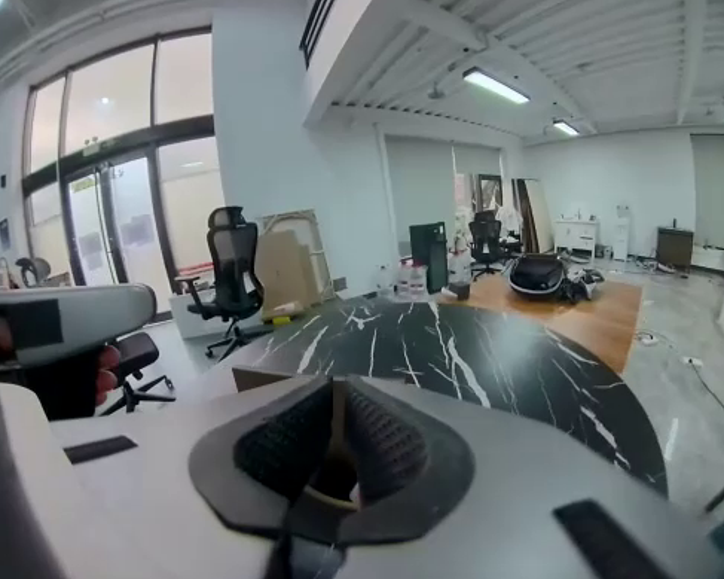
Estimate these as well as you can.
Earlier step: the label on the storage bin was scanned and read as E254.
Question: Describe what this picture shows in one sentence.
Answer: A wide-angle view from a gripper shows a bright, cluttered workspace with office chairs, tables, cardboard leaning on a wall and large glass doors.

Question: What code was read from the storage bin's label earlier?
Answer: The code read from the label was E254.

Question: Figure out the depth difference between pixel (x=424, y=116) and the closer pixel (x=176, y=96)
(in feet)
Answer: around 4.8 feet

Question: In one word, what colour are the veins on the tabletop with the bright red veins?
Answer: White

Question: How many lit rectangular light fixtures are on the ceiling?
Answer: There are two lit light fixtures on the ceiling.

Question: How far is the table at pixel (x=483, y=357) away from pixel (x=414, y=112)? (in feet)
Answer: around 13.9 feet

